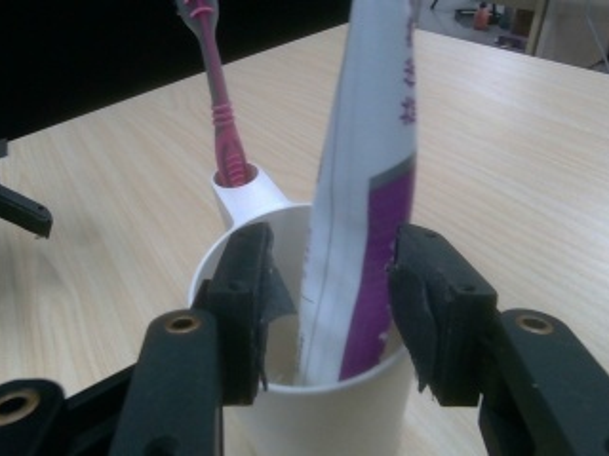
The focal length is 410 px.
Prompt: Along the camera's depth axis, how much farther is the small white holder at (248, 194) than the white cup at (339, 413)?
Response: The small white holder at (248, 194) sits deeper in the scene than the white cup at (339, 413), by 49 mm.

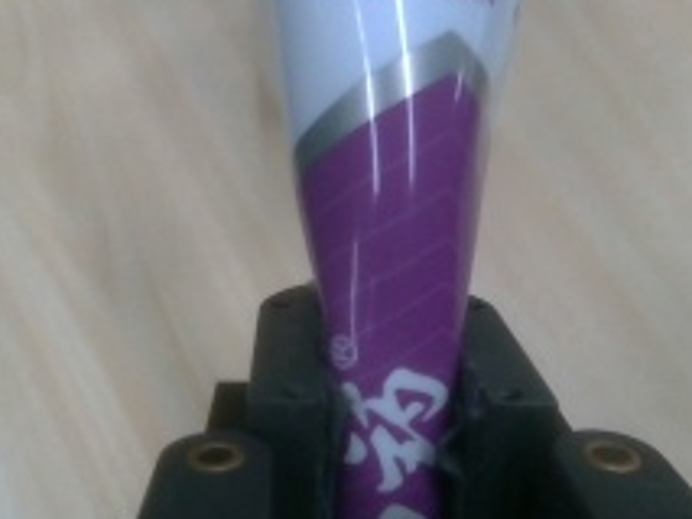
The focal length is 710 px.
Prompt: Along the camera's depth axis, how much farther is the surface at (118, 471) than the surface at (436, 290)?
Response: The surface at (118, 471) sits deeper in the scene than the surface at (436, 290), by 91 mm.

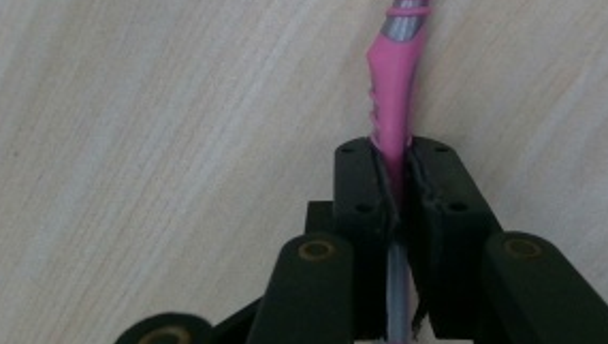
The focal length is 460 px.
Prompt: Along the camera's depth axis, how much farther is the surface at (118, 306) than the pink-and-grey toothbrush at (393, 73)?
Response: The surface at (118, 306) sits deeper in the scene than the pink-and-grey toothbrush at (393, 73), by 44 mm.

